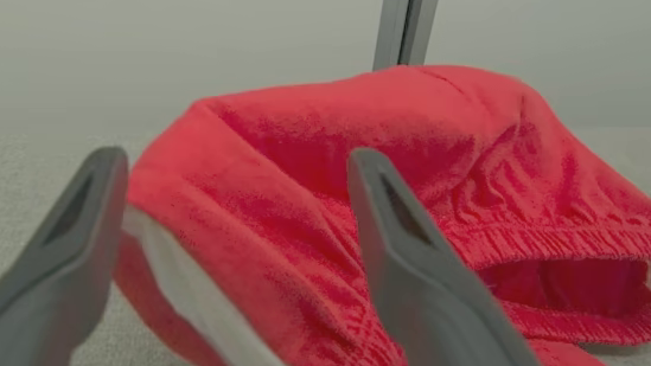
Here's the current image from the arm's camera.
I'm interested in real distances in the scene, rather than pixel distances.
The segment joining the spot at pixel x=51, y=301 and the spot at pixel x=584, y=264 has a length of 229 mm.
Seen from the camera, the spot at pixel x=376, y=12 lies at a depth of 656 mm.
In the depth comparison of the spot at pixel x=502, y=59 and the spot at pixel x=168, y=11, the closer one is the spot at pixel x=168, y=11.
